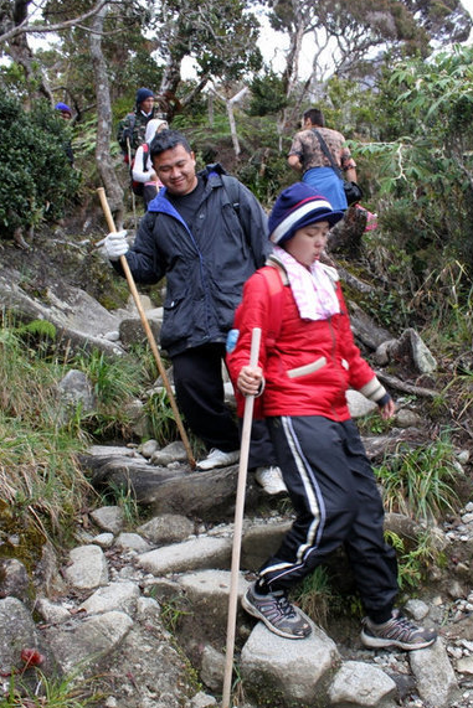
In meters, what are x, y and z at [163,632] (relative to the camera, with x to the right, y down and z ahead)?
(-0.36, 1.39, 3.32)

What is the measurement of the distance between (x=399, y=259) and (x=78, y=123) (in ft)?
30.8

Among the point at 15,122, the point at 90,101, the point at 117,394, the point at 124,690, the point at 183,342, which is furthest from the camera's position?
the point at 90,101

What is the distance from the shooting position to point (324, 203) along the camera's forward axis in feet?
10.7

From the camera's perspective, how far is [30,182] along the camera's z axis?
6.96 metres

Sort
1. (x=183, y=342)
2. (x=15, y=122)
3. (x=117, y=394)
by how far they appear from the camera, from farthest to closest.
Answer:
(x=15, y=122) > (x=117, y=394) > (x=183, y=342)

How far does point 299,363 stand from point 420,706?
178cm

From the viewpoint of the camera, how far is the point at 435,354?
5587 millimetres

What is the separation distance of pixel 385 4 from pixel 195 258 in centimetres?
2193

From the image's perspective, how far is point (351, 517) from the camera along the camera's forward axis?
126 inches

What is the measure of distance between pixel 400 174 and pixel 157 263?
2.31 m

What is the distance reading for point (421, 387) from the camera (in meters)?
5.27

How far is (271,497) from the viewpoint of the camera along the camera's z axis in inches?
171

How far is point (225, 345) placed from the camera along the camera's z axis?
428 cm

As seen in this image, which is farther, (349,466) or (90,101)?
(90,101)

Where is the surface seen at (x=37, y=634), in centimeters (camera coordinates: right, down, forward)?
(-86, 122, 291)

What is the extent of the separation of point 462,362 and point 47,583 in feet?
11.5

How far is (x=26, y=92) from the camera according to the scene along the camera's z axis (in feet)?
31.1

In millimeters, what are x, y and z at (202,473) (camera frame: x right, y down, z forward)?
(-220, 783, 4410)

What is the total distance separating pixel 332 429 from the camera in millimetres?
3278

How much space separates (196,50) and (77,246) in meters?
4.29

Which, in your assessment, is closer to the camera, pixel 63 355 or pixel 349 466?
pixel 349 466

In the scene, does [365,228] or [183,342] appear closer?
[183,342]
